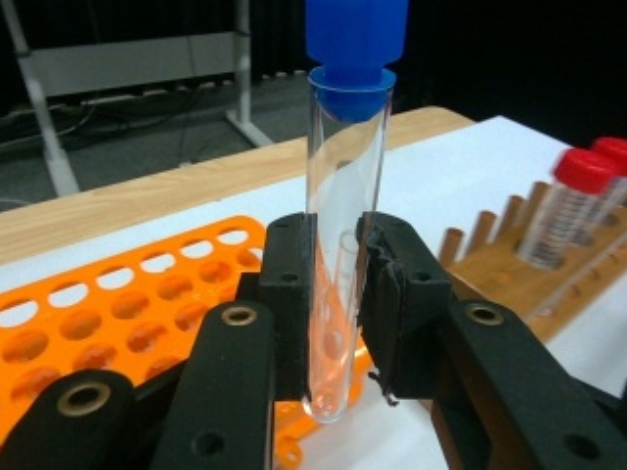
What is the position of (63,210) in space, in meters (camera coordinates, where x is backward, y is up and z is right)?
(-0.357, 0.021, -0.216)

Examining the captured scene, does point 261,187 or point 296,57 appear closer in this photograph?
point 261,187

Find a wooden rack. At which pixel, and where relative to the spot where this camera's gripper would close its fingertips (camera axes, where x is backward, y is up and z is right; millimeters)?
(555, 284), offset (-69, -13, 97)

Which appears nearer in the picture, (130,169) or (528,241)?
(528,241)

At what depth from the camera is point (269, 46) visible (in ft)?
7.26

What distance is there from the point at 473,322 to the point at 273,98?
222.1 cm

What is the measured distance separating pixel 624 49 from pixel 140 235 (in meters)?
1.03

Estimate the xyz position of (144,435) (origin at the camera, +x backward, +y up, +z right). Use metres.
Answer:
(-0.063, -0.031, -0.026)

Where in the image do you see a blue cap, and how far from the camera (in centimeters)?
[355,36], 5.3 centimeters

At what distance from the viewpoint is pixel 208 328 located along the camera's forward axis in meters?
0.07

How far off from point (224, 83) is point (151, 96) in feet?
1.26

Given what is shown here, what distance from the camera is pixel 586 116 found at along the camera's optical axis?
38.93 inches

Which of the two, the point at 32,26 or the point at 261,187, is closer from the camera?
the point at 261,187

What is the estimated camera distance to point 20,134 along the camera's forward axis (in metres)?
1.66

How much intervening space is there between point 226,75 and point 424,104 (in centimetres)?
116.8

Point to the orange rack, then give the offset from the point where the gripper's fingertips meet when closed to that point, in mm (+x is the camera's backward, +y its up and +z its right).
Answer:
[79,324], offset (-78, -34, -113)

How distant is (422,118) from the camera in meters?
0.58

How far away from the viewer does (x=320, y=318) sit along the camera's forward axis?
0.275ft

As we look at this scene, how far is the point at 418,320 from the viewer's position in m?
0.08

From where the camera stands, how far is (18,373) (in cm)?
16.6
